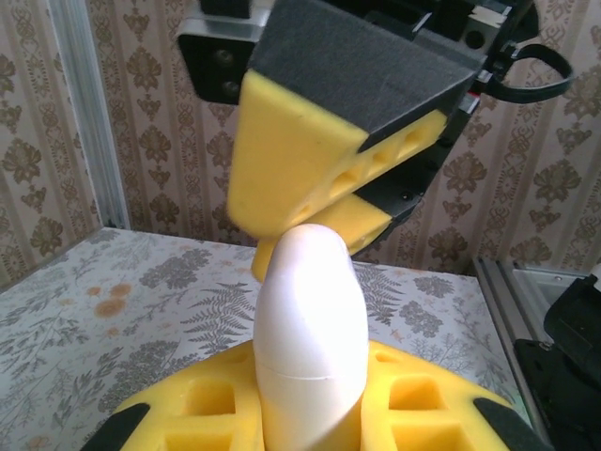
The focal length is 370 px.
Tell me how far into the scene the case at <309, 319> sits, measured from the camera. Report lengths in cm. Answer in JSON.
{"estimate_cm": 6.2}
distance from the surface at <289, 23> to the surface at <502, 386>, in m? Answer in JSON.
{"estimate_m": 0.458}
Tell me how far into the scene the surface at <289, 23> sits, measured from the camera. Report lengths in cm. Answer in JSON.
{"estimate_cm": 9.5}
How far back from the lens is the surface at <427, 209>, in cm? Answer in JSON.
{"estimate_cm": 64.0}
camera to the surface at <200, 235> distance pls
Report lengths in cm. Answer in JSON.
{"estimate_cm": 77.1}
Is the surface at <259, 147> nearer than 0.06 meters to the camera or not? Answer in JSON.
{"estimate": false}
